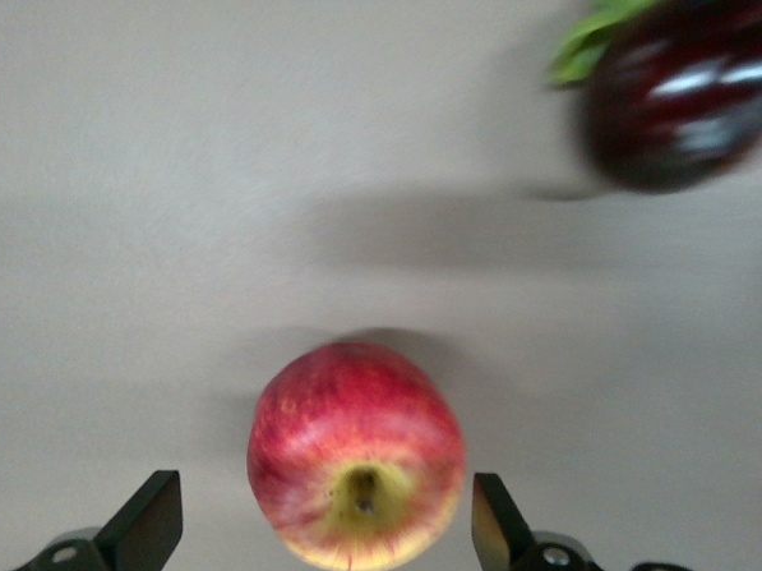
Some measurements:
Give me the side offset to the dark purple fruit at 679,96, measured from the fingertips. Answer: Right 3.9in.
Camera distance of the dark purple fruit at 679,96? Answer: ~5.3in.
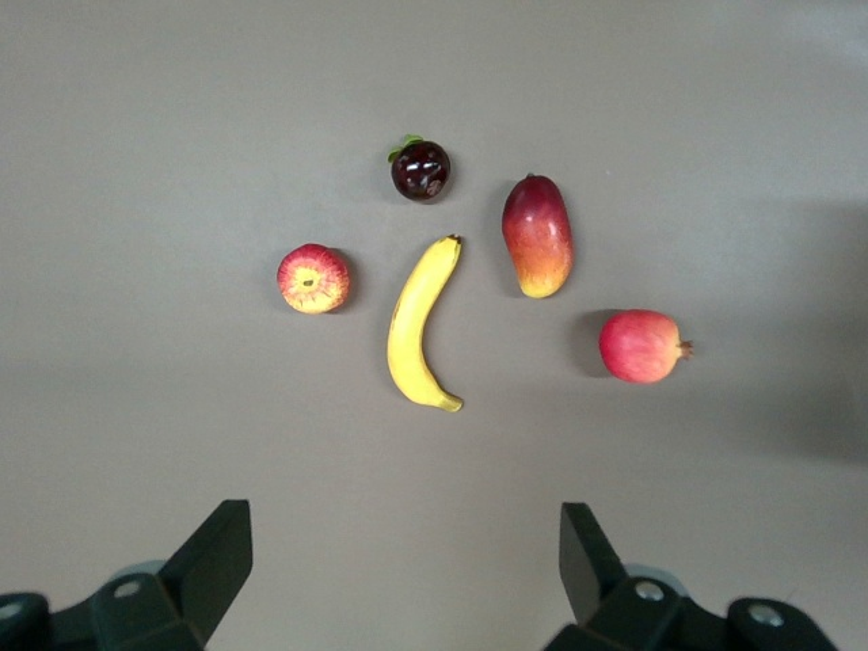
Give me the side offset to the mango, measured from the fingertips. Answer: Right 4.3in.
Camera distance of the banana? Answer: ~22.2in.
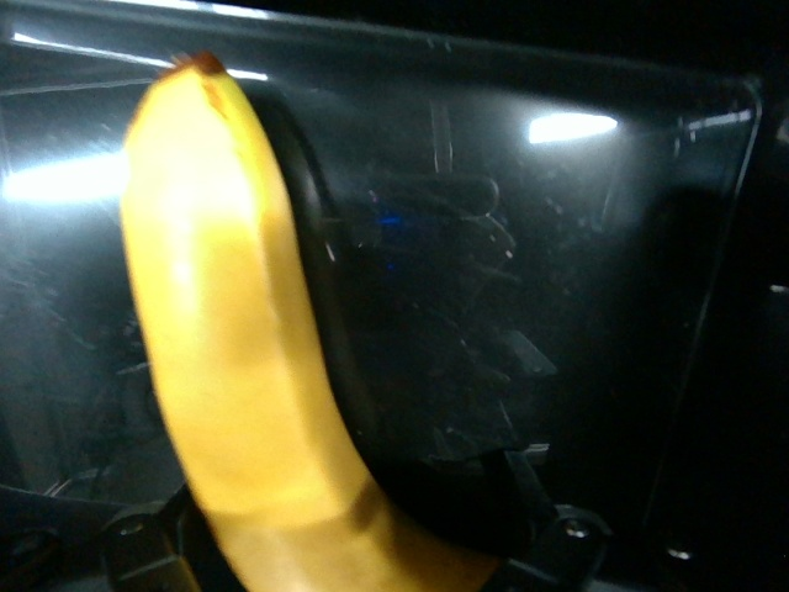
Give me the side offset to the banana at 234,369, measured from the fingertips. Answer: Left 0.9in.
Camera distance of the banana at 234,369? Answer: ~4.0in.
